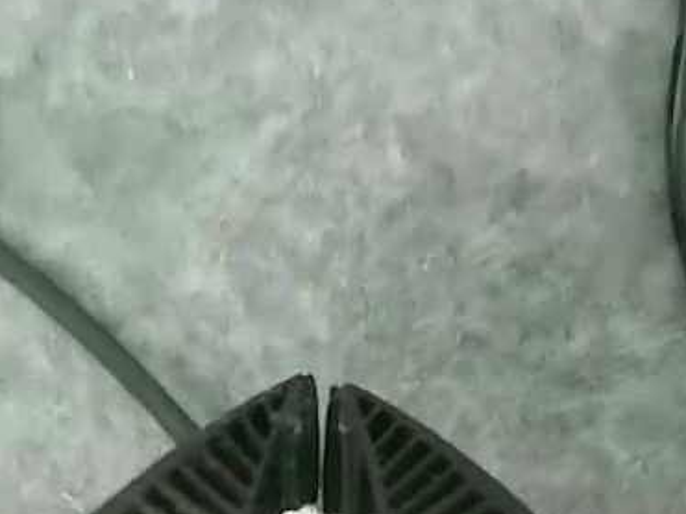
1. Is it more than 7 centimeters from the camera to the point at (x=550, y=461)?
yep
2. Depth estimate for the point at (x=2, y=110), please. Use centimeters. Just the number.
16.1
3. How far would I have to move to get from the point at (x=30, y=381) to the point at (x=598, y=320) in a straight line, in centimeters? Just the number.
11.1
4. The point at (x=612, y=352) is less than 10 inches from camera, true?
yep
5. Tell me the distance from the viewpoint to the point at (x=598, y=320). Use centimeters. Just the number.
16.3
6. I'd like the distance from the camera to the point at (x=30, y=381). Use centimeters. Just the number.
16.2
